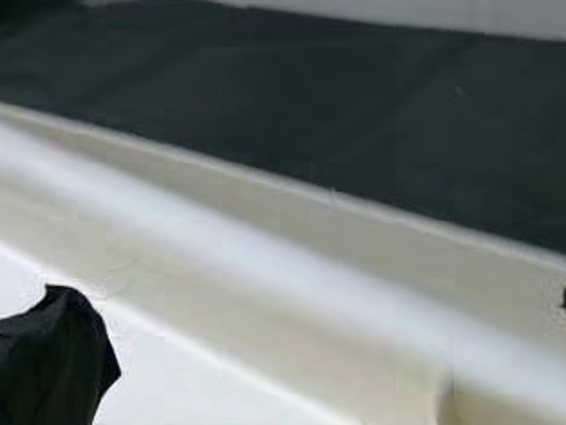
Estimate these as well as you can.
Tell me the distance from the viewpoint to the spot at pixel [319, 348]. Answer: 20.3 cm
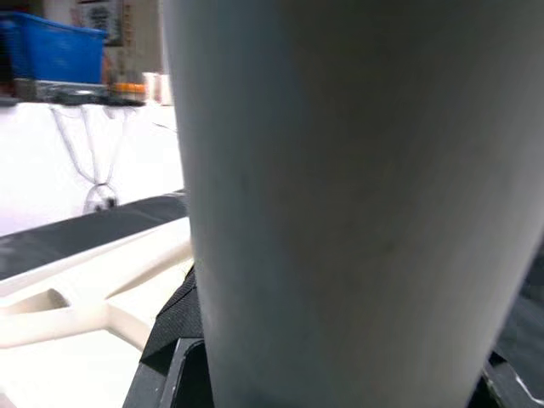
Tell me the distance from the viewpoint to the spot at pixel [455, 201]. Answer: 4.3 cm
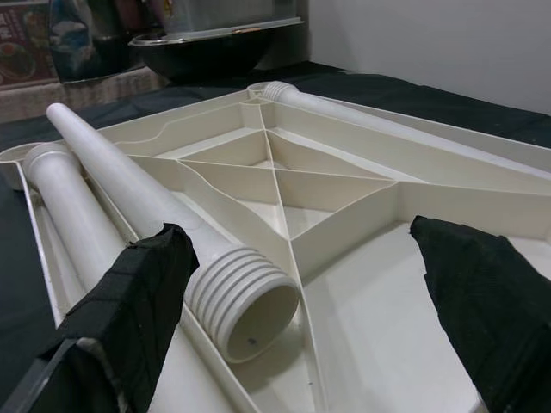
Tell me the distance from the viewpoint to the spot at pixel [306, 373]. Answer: 16.5 cm
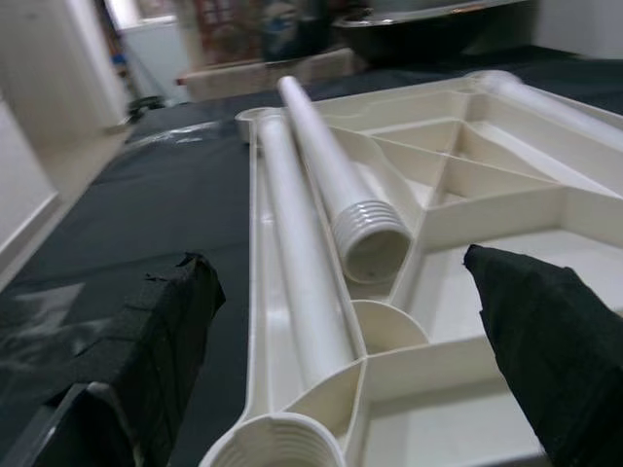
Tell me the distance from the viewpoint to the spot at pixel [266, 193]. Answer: 33.8 cm
